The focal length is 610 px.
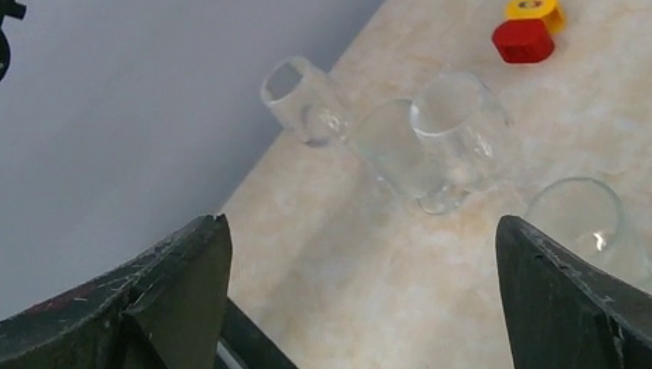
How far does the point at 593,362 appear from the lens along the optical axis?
8.4 centimetres

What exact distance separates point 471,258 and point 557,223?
154mm

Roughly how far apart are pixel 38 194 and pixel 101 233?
0.098 m

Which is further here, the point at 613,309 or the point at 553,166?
the point at 553,166

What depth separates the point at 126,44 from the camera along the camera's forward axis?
765mm

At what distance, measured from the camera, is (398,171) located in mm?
572

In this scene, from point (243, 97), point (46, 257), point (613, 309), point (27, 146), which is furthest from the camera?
point (243, 97)

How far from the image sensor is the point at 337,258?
663 mm

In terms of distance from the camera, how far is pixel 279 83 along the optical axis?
58.8cm

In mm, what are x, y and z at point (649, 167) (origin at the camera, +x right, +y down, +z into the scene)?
(277, -14, 497)

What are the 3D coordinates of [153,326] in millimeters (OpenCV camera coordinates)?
(-28, 23, 102)

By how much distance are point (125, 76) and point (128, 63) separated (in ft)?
0.054

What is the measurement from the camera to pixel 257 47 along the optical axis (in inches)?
34.07

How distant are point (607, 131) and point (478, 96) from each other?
0.651 ft

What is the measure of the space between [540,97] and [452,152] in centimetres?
23.2

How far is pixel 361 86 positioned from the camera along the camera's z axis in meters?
0.806

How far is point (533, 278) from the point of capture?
11.6 centimetres

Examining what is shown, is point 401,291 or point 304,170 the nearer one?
point 401,291

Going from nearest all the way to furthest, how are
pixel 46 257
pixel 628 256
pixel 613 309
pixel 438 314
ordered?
pixel 613 309 < pixel 628 256 < pixel 438 314 < pixel 46 257

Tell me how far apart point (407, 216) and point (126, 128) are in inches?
15.52

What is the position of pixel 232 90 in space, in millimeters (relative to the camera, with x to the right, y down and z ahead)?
(-131, -134, 865)

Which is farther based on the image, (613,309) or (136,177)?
(136,177)

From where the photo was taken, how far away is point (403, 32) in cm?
81.5
